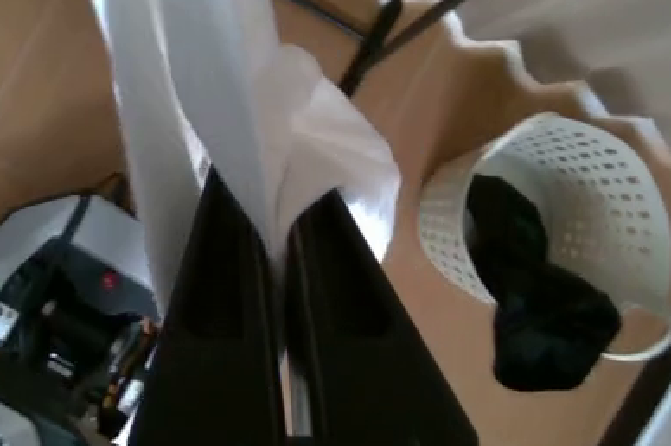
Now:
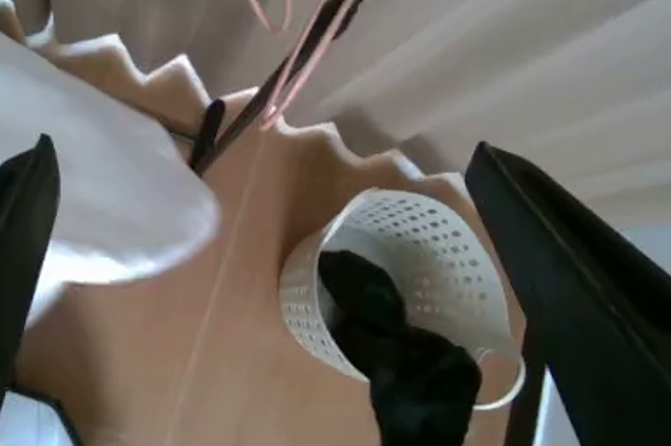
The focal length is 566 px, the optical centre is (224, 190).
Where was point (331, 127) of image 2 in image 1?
[513, 45]
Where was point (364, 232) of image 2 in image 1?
[523, 161]
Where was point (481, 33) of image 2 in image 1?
out of view
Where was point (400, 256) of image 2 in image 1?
[556, 194]
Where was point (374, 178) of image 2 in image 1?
[550, 106]
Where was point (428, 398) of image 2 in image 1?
[554, 334]
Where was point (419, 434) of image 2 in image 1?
[537, 365]
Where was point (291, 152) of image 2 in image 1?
[462, 66]
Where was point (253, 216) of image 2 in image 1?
[408, 125]
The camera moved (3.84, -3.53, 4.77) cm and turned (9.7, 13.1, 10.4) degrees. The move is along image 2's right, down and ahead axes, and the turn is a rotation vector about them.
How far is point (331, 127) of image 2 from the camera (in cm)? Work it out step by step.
Match in image 1: (513, 45)
Lens distortion: small
Without the rotation = (513, 45) rotated by (-9.7, -13.1, -10.4) degrees = (340, 118)
Parallax in x = 340 - 331 = 9 px, too small to triangulate
Estimated depth ≈ 144.0 cm
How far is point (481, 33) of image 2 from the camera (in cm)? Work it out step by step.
Match in image 1: out of view, so can't triangulate
Estimated depth ≈ 88.4 cm
